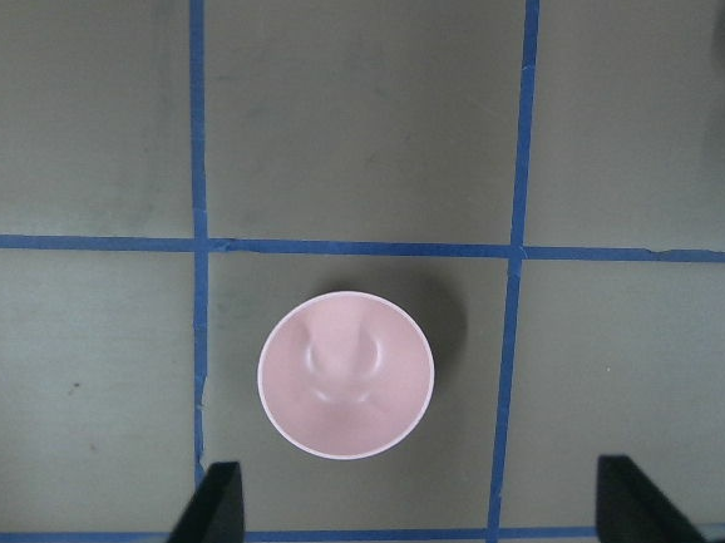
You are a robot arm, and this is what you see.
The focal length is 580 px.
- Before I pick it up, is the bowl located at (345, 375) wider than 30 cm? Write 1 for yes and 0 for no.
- 0
